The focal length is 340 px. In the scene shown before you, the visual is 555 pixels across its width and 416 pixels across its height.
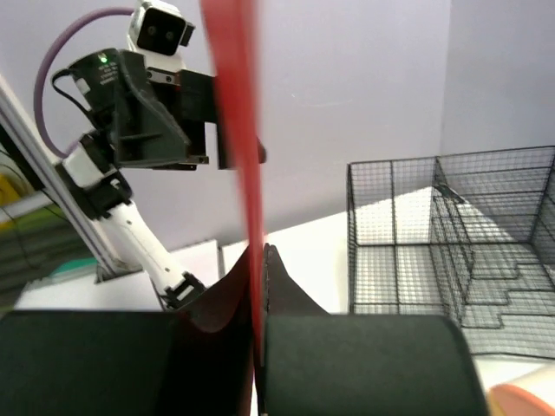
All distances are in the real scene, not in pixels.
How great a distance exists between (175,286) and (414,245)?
58.0 centimetres

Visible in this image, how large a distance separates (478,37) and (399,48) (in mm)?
171

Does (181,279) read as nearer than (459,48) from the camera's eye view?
Yes

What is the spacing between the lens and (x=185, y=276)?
2.297ft

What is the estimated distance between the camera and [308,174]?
0.98m

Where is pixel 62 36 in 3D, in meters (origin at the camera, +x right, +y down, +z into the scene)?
(-0.424, -0.348, 0.662)

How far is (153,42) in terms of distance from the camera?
0.33 metres

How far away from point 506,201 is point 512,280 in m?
0.20

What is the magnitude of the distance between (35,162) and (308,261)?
0.69m

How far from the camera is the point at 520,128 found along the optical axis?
28.34 inches

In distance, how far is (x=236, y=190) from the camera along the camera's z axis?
0.97m

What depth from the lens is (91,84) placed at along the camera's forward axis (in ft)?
1.17

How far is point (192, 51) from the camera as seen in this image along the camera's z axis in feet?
2.30

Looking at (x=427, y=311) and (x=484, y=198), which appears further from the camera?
(x=484, y=198)

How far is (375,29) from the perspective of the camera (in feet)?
2.64

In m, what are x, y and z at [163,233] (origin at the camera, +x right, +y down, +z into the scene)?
(-0.334, 0.060, 0.993)

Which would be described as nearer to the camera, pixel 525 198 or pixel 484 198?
pixel 525 198
